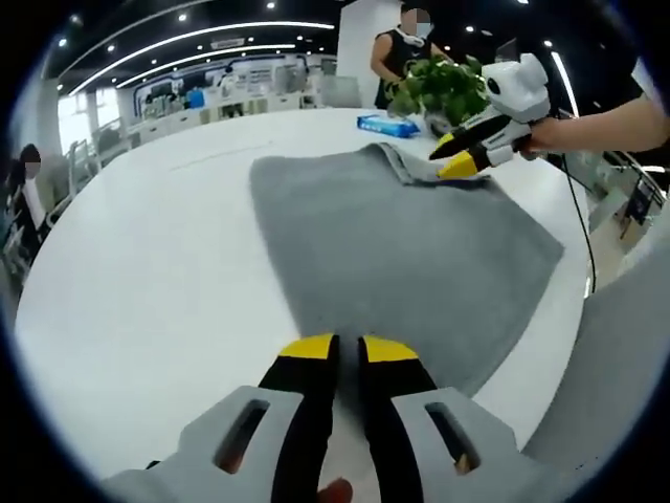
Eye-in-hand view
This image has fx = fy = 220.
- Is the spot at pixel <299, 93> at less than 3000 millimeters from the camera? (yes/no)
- yes
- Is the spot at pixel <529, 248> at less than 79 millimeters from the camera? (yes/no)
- no
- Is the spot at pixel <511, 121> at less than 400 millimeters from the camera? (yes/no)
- yes
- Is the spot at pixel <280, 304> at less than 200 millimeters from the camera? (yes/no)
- yes
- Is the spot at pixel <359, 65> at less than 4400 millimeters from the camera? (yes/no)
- yes
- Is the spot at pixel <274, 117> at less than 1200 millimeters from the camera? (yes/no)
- yes
